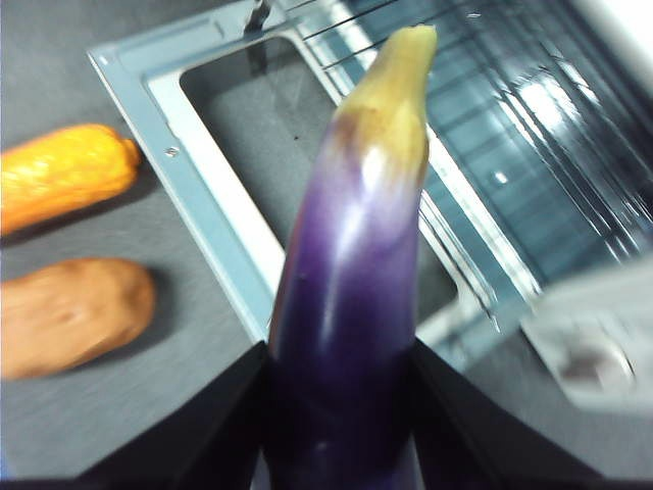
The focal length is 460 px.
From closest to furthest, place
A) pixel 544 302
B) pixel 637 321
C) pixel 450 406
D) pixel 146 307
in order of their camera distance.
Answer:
pixel 450 406 → pixel 637 321 → pixel 146 307 → pixel 544 302

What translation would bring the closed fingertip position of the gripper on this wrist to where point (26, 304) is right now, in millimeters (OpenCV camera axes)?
(-158, 1, 111)

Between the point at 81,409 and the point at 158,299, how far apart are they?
75 millimetres

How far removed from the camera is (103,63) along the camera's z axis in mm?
276

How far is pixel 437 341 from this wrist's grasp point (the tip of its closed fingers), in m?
0.191

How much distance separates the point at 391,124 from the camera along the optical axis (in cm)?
9.4

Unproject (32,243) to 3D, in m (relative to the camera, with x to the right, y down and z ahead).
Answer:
(-0.190, 0.000, 0.290)

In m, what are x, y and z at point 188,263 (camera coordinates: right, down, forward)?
(-0.098, 0.014, 0.307)

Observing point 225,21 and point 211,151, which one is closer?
point 211,151

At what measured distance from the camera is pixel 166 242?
308mm

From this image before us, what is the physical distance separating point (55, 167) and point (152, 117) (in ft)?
0.212

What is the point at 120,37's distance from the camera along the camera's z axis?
1.137ft

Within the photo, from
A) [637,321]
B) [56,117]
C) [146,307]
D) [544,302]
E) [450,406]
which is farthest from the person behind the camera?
[56,117]

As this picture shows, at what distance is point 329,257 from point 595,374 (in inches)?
8.82

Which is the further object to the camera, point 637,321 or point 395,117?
point 637,321

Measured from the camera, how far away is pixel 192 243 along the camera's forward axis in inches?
12.29

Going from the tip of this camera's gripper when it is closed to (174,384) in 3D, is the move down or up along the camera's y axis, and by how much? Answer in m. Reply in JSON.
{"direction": "down", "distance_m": 0.057}

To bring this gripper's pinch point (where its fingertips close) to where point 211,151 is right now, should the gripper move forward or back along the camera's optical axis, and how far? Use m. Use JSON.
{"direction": "forward", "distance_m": 0.145}

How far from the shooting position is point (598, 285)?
24.4 cm

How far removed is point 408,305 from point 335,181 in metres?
0.031

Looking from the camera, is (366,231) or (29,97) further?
(29,97)

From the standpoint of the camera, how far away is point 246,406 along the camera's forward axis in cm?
9.4

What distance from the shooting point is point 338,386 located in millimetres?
93

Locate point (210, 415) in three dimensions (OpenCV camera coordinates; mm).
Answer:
(-22, 31, 82)

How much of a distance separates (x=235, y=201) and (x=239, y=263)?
3.7 centimetres

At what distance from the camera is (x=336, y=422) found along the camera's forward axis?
94mm

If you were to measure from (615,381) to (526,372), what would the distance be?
79mm
